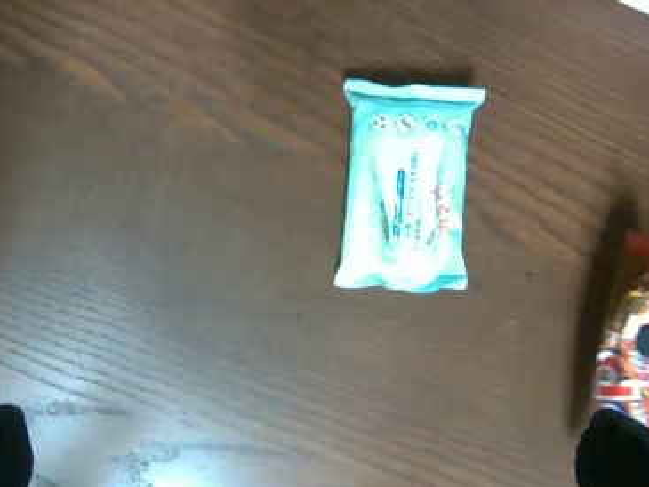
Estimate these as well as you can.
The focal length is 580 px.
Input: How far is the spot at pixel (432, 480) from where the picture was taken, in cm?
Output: 40.9 cm
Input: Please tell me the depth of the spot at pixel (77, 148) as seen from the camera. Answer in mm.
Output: 339 mm
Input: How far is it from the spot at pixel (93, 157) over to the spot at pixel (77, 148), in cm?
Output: 1.1 cm
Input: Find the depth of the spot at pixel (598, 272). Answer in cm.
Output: 42.6 cm
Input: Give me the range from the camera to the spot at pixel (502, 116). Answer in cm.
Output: 39.9 cm
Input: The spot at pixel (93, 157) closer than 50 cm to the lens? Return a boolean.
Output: true
